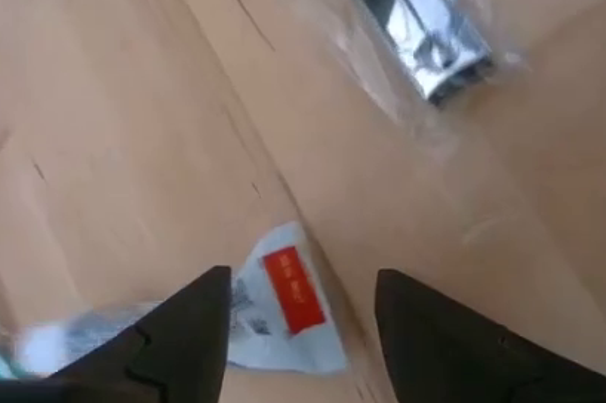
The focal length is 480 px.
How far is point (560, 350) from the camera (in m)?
0.10
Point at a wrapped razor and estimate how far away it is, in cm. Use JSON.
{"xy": [405, 15], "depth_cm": 9.7}
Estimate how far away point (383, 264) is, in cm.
11.4
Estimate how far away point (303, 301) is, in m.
0.12
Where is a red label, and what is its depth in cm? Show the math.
Pixel: (291, 302)
Endpoints: (278, 251), (309, 328)
Apparent span = √((309 - 278)² + (328 - 251)²) = 83 px
Physical span ≈ 2.1 cm
Distance = focal length × physical span / apparent span = 480 × 2.1 / 83 = 12.1 cm
